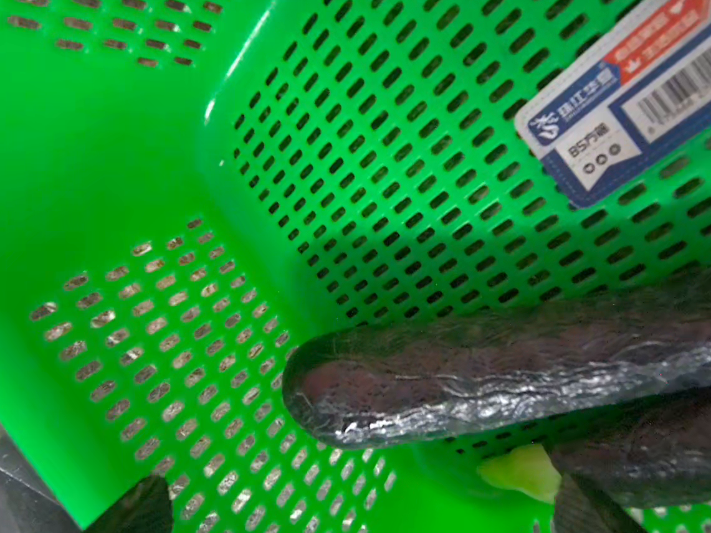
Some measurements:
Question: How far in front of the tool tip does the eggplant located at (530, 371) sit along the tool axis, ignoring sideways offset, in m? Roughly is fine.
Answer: 0.03 meters

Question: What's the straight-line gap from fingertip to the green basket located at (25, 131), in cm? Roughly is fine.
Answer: 13 centimeters

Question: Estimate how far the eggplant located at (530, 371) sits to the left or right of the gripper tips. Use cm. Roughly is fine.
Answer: 5 centimeters right

